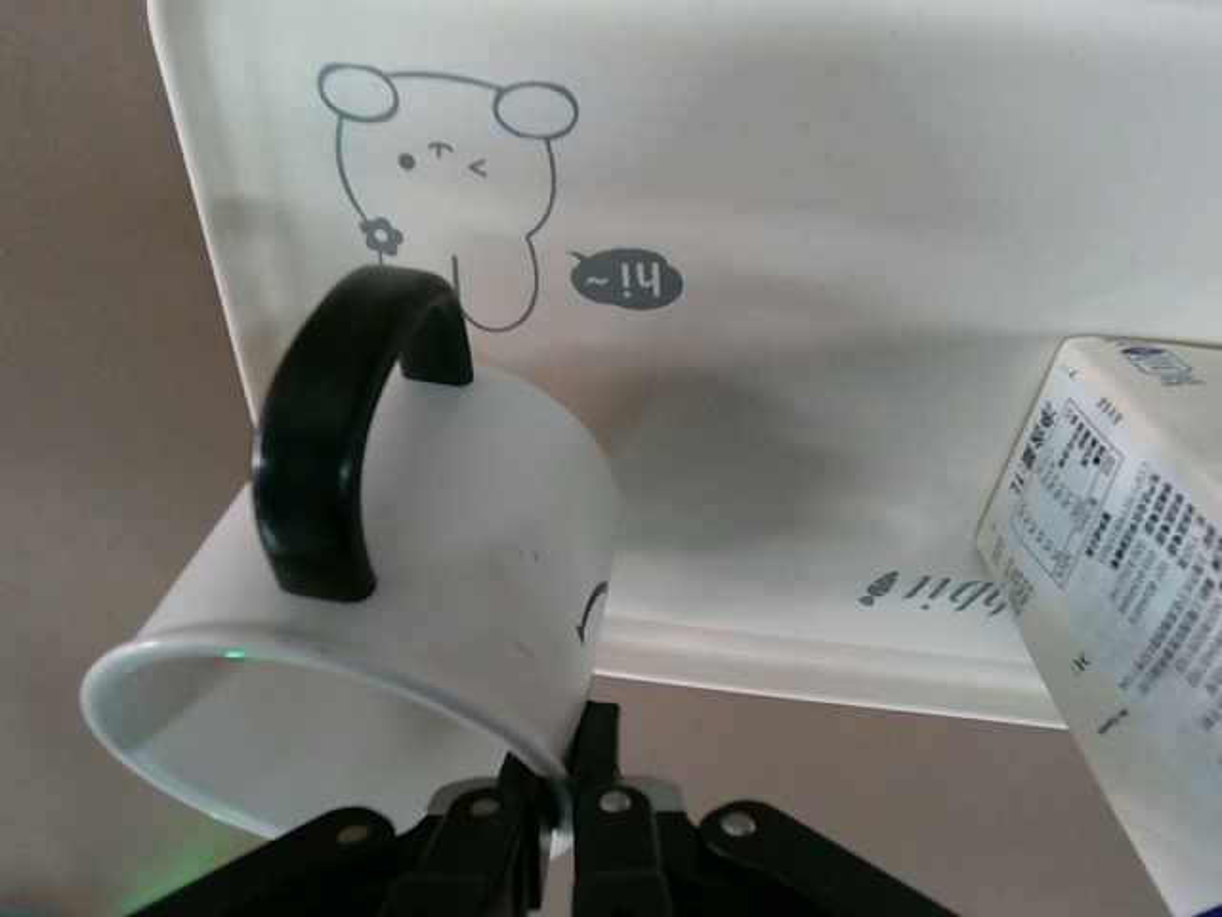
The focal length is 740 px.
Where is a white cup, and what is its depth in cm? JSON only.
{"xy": [413, 639], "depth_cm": 12.1}
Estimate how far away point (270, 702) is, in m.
0.174
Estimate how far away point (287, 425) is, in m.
0.105
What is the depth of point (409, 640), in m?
0.120
